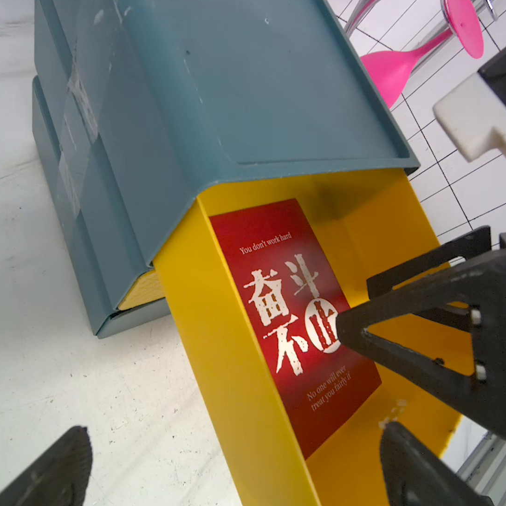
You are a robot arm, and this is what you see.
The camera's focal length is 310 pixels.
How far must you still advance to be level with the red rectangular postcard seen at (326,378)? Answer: ~8.0 centimetres
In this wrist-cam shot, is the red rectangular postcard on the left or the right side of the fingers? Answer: right
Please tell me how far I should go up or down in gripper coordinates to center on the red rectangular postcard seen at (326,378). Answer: 6.3 centimetres down
